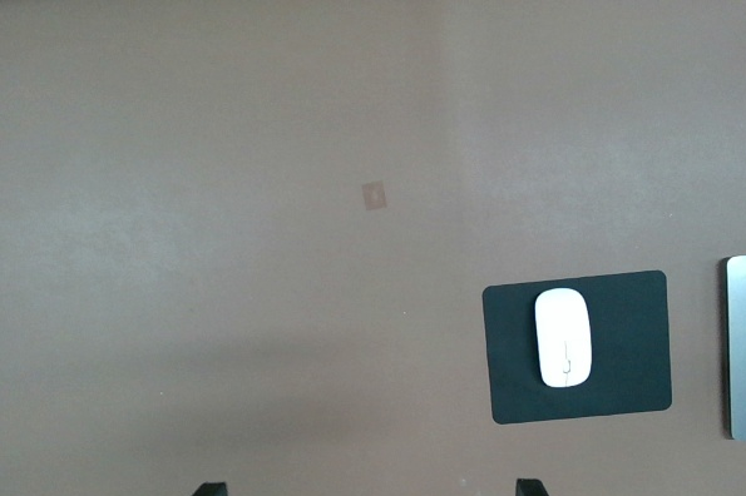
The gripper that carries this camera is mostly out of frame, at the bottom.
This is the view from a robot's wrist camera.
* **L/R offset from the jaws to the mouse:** 7 in to the right
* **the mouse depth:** 21 in
